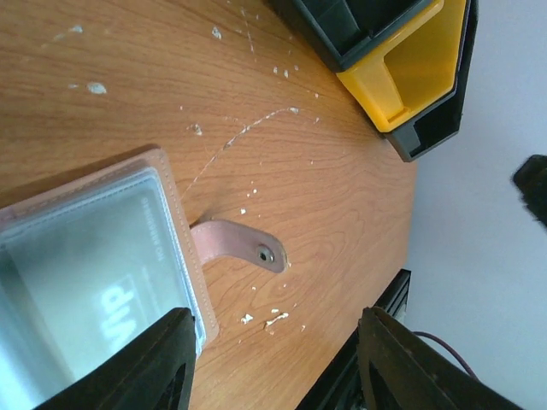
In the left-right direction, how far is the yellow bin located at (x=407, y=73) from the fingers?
Right: 0.117 meters.
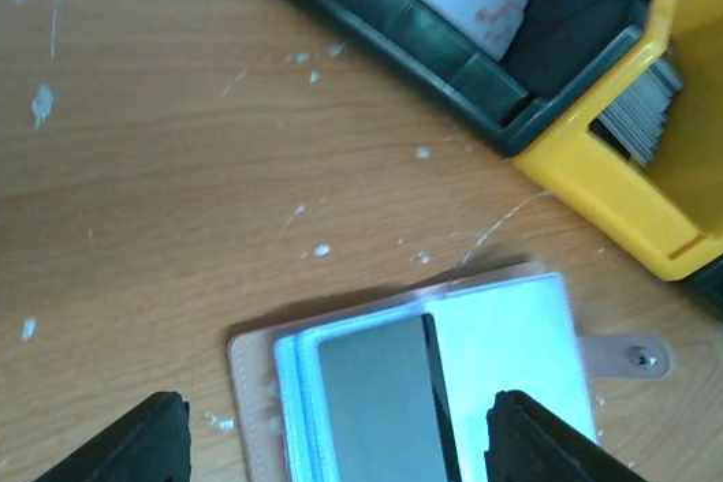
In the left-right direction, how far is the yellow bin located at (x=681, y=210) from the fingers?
Right: 0.176 meters.
